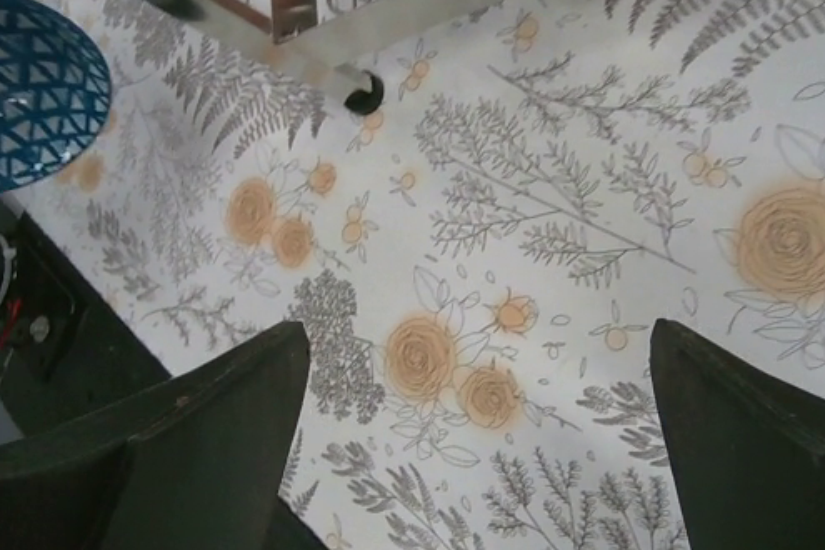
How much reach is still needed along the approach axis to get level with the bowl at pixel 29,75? Moving straight along its axis, the tool tip reaches the level of the bowl at pixel 29,75 after 0.191 m.
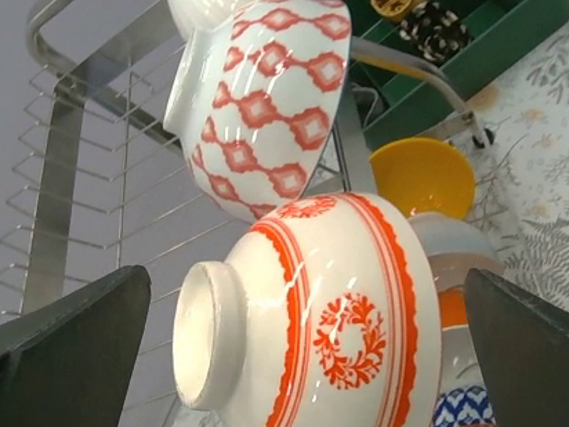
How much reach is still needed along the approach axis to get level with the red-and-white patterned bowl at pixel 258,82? Moving straight along its axis, the tool tip reaches the level of the red-and-white patterned bowl at pixel 258,82 after 0.092 m.
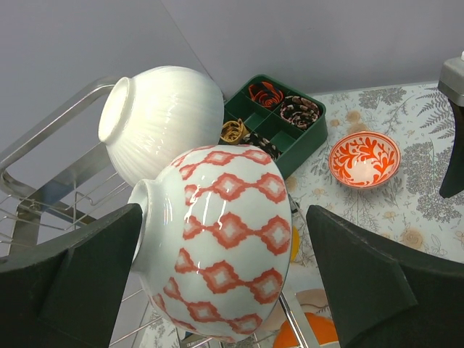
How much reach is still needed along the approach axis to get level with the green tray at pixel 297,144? Moving straight along its axis, the tool tip reaches the level of the green tray at pixel 297,144 after 0.317 m.
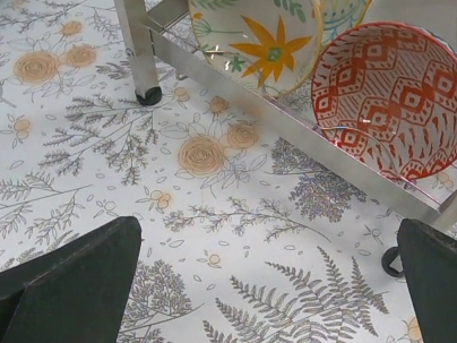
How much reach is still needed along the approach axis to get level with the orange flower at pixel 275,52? Moving straight along its axis, the tool tip reaches the level of the orange flower at pixel 275,52 after 0.235 m.
